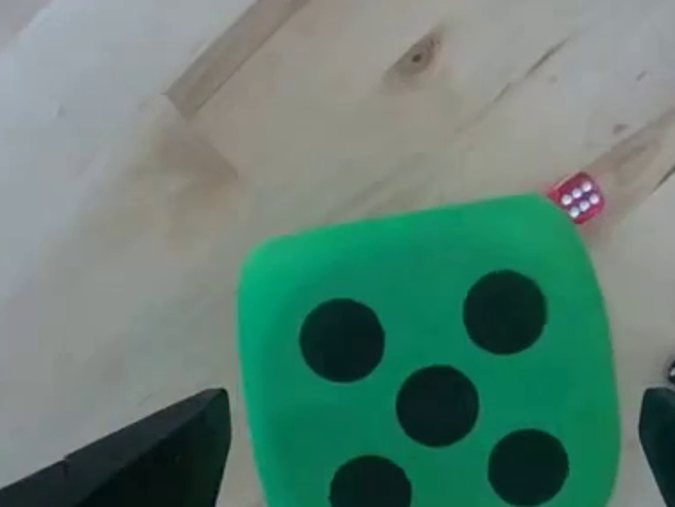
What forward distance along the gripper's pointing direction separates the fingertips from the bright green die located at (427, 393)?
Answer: 0.007 metres from the fingertips.
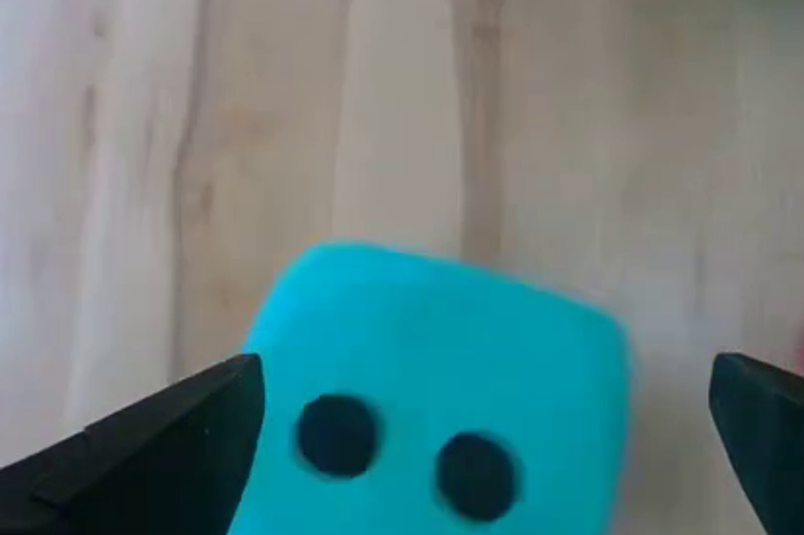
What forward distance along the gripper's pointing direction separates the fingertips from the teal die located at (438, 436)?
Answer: 0.007 metres from the fingertips.
